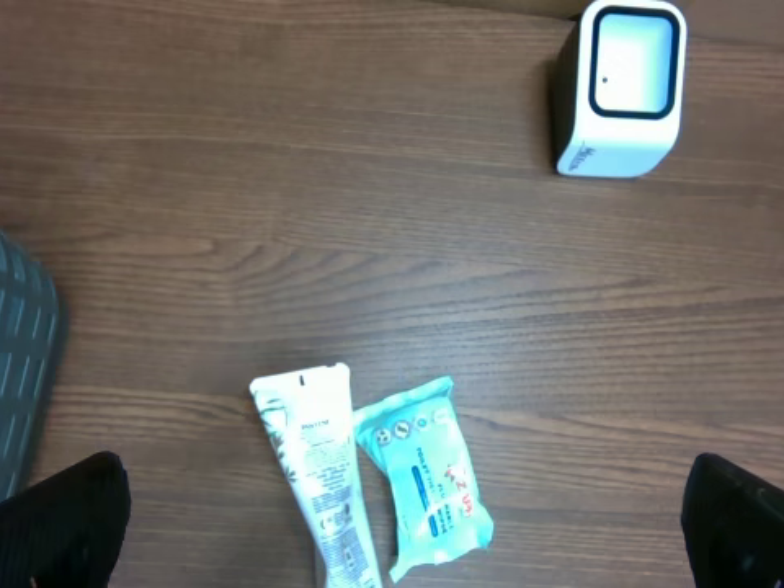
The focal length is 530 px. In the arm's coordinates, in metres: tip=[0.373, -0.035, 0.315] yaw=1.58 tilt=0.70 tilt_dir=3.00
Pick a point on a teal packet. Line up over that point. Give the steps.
Teal packet: at (407, 432)
Going straight down, the gripper lands at: (345, 437)
Error right in the image: about 0.045 m
Error up in the image: about 0.005 m
Image right, in the arm's axes = (cos(yaw), sin(yaw)) = (cos(1.58), sin(1.58)) = (-0.009, 1.000)
Image up, in the arm's axes = (-sin(yaw), cos(yaw)) = (-1.000, -0.009)
Move = error right * image right + error up * image up = 0.045 * (-0.009, 1.000) + 0.005 * (-1.000, -0.009) = (-0.005, 0.045) m
New position = tip + move = (0.373, -0.035) + (-0.005, 0.045) = (0.368, 0.010) m
Length of the move = sqrt((-0.005)^2 + 0.045^2) = 0.045 m
Lined up to begin with (within 0.02 m)? 0.045 >= 0.02, so no
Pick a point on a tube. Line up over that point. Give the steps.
Tube: at (302, 399)
Going straight down, the gripper lands at: (345, 437)
Error right in the image: about -0.031 m
Error up in the image: about 0.027 m
Image right, in the arm's axes = (cos(yaw), sin(yaw)) = (cos(1.58), sin(1.58)) = (-0.009, 1.000)
Image up, in the arm's axes = (-sin(yaw), cos(yaw)) = (-1.000, -0.009)
Move = error right * image right + error up * image up = -0.031 * (-0.009, 1.000) + 0.027 * (-1.000, -0.009) = (-0.027, -0.031) m
New position = tip + move = (0.373, -0.035) + (-0.027, -0.031) = (0.346, -0.066) m
Length of the move = sqrt((-0.027)^2 + (-0.031)^2) = 0.041 m
Lined up to begin with (within 0.02 m)? 0.041 >= 0.02, so no
